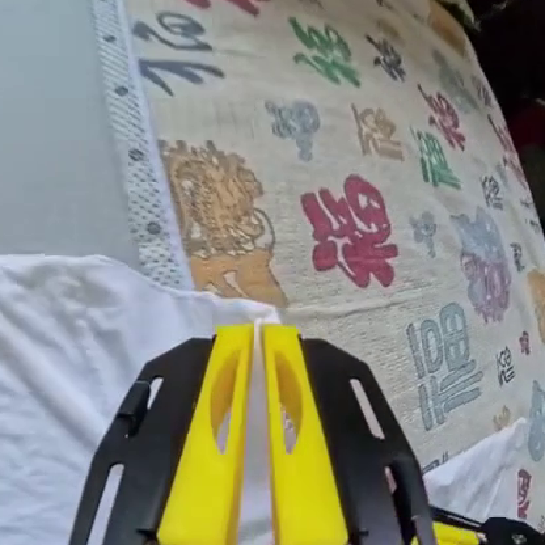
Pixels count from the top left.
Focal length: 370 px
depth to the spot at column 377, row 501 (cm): 6.2
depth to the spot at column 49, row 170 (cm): 24.2
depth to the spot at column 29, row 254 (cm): 22.4
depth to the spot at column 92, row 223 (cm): 25.3
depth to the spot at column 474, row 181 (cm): 60.9
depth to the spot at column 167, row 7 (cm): 34.0
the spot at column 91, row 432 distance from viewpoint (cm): 20.2
